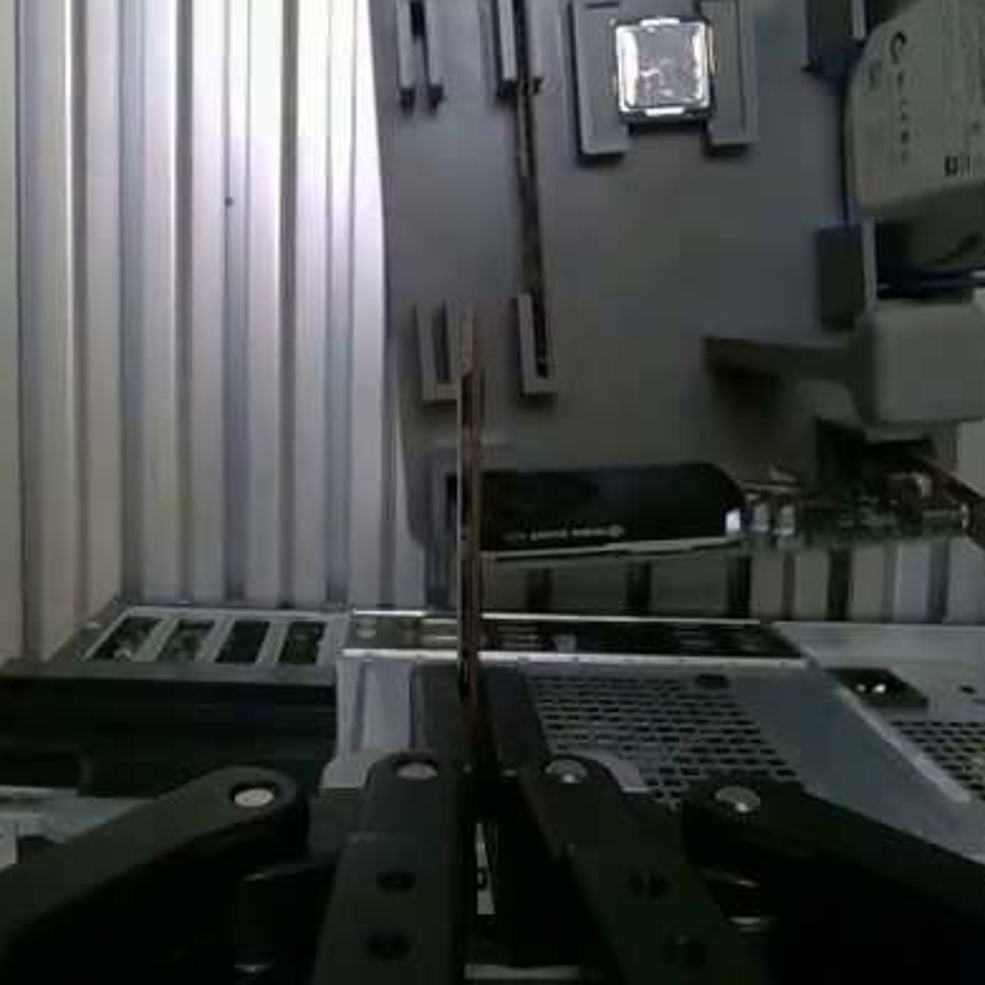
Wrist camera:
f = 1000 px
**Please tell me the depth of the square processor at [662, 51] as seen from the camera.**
355 mm

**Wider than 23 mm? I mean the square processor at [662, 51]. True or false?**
True

